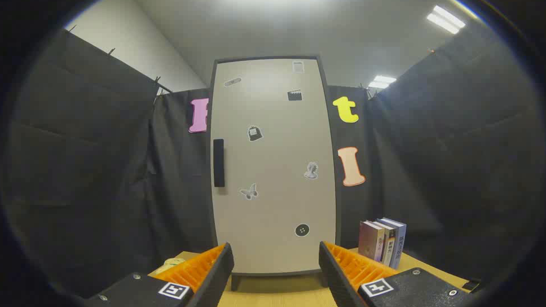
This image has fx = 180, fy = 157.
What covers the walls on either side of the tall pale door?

Dark fabric curtains

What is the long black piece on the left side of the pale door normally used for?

Pulling the door open

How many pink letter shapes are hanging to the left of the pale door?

There is one pink letter shape to the left of the door.

Please check if the beige cabinet door @ (273, 182)'s width goes beyond 20 cm.

Yes

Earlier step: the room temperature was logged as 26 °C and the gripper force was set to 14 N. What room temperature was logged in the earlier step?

The room temperature was logged as 26 °C.

